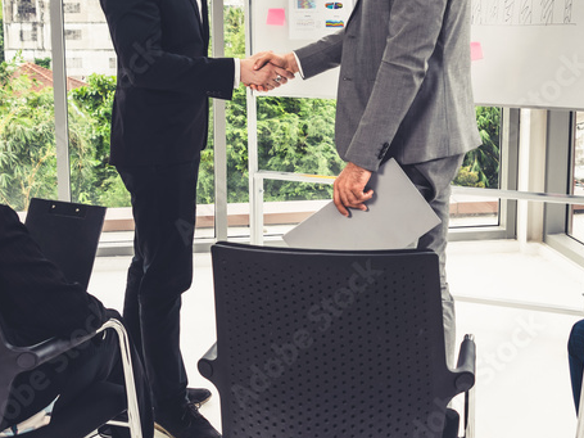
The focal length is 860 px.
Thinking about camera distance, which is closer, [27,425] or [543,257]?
[27,425]

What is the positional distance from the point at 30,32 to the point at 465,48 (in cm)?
284

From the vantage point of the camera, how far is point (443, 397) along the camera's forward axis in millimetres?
1577

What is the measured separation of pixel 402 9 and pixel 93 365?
116 cm

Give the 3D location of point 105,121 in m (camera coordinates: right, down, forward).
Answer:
(-0.97, -0.52, 4.59)

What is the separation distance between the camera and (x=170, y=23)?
2.52 metres

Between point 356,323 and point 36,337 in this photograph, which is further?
point 36,337

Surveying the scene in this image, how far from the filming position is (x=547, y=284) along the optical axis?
4.21 m

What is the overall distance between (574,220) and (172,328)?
9.25 feet

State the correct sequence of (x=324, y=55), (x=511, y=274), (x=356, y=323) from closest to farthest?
(x=356, y=323), (x=324, y=55), (x=511, y=274)

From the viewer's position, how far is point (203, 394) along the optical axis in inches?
121

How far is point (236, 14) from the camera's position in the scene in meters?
4.49

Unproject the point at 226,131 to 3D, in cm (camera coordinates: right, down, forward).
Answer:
(-35, -48, 467)

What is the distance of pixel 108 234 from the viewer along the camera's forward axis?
479 cm

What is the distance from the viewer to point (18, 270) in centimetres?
182

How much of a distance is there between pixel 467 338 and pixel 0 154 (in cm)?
348

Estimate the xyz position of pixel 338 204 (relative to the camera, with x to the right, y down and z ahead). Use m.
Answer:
(0.12, -0.04, 2.23)

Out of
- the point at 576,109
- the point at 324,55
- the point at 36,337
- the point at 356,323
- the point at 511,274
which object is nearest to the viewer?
the point at 356,323

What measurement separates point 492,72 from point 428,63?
1.55 metres

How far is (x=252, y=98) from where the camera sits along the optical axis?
404cm

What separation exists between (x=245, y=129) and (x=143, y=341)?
7.43ft

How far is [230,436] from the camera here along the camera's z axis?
1.66m
